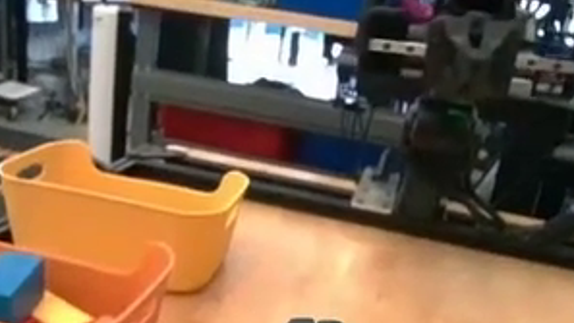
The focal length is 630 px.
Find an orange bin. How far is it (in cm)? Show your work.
Position in the image: (86, 213)
Edge pixels: (2, 192), (231, 236)
Apparent size = sqrt((231 - 2)**2 + (236 - 192)**2) = 233 px
True size ~ 19.4 cm
Depth = focal length * true size / apparent size = 630 * 19.4 / 233 = 52.5 cm
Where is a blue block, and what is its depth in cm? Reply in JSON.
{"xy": [4, 294], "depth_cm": 37.3}
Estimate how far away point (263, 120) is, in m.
2.517
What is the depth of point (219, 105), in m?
2.568
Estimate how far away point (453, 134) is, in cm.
68.1
